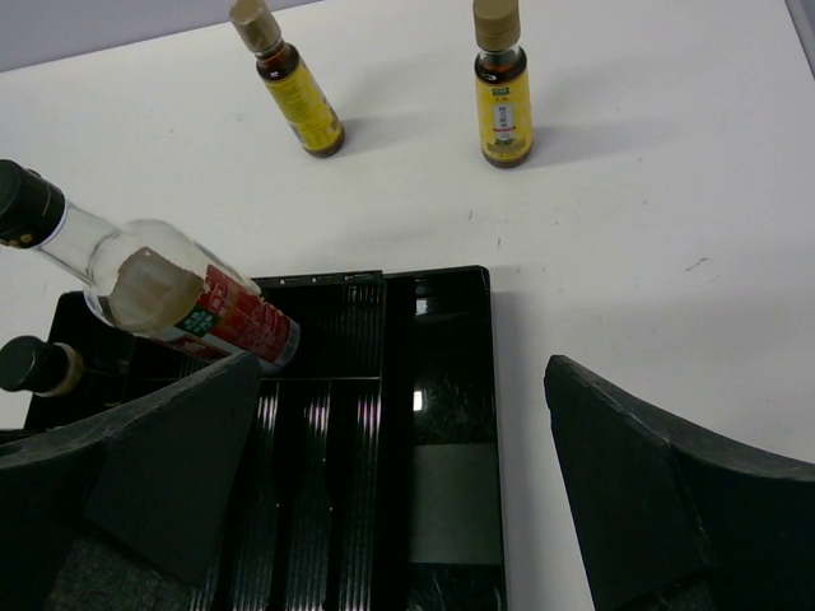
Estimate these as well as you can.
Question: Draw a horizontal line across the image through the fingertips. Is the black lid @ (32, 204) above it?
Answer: yes

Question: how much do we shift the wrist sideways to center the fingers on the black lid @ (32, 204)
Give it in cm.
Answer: 14.9 to the left

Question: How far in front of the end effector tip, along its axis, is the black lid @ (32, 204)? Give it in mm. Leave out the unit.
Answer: 74

